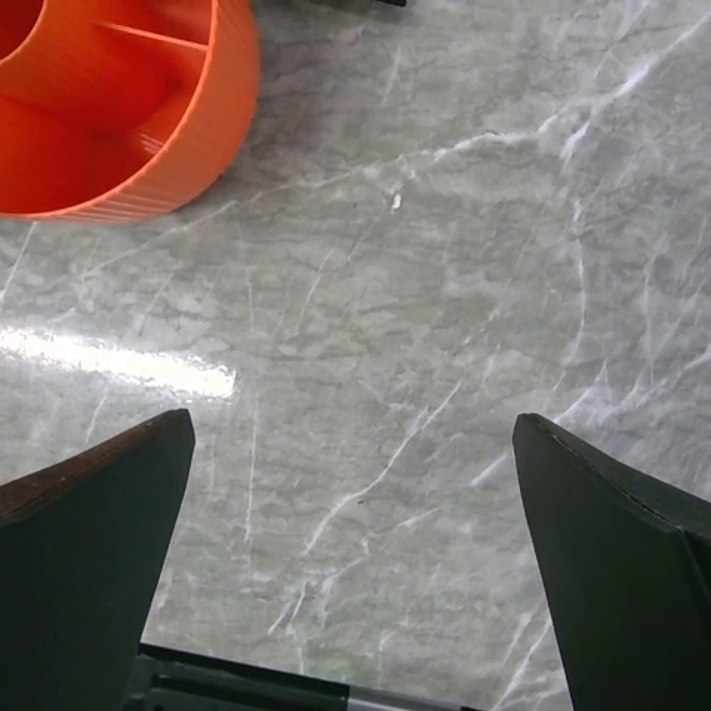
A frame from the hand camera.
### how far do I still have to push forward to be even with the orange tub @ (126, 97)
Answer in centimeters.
15.4 centimeters

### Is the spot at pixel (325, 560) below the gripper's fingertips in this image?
Yes

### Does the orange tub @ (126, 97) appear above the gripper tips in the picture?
Yes

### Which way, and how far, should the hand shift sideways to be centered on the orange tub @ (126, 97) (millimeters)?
Left 97 millimeters

